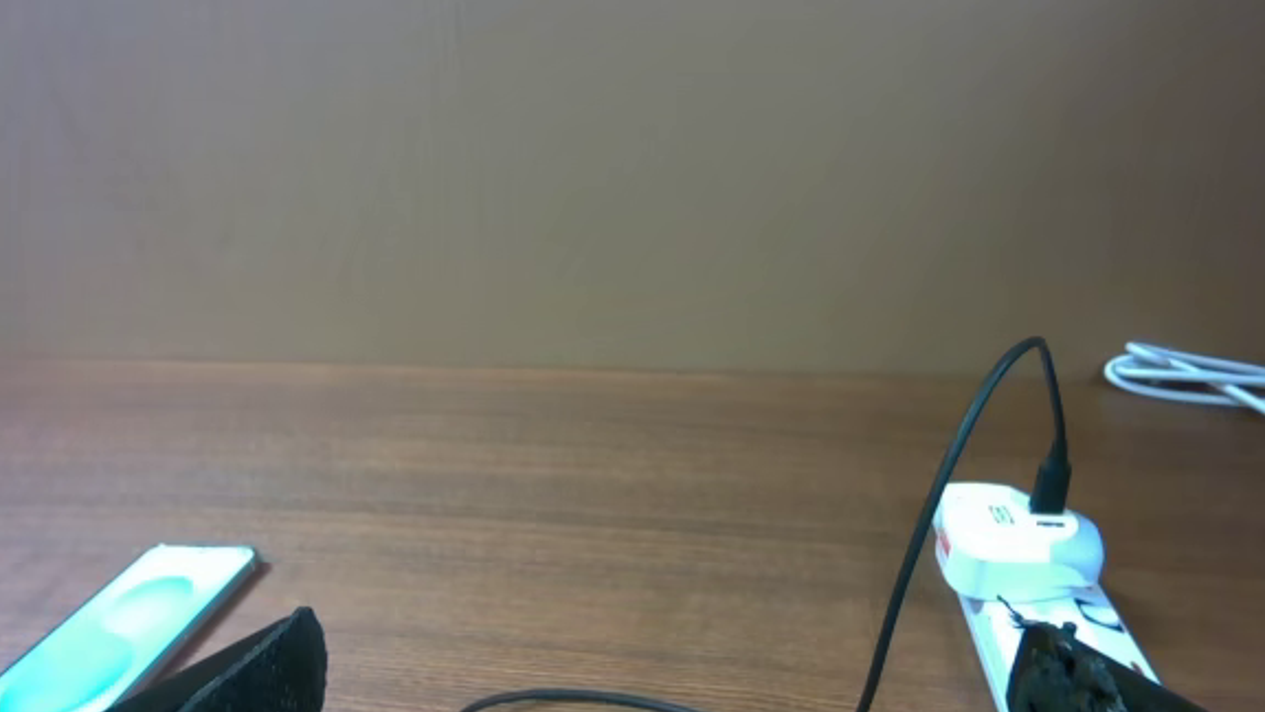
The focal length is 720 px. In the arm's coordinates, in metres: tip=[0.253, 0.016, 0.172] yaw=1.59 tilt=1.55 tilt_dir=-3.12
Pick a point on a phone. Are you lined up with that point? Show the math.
Phone: pixel (113, 644)
Going straight down, the gripper lands: below the image
Offset right in the image ≈ -0.275 m
Offset up in the image ≈ 0.181 m
Image right, in the arm's axes = (cos(yaw), sin(yaw)) = (cos(1.59), sin(1.59)) = (-0.019, 1.000)
Image up, in the arm's axes = (-sin(yaw), cos(yaw)) = (-1.000, -0.019)
Move = offset right × image right + offset up × image up = -0.275 × (-0.019, 1.000) + 0.181 × (-1.000, -0.019) = (-0.176, -0.278) m
New position = tip + move = (0.253, 0.016) + (-0.176, -0.278) = (0.077, -0.262) m
Length of the move = √((-0.176)² + (-0.278)²) = 0.329 m
Lined up (within 0.02 m)? 0.329 ≥ 0.02, so no
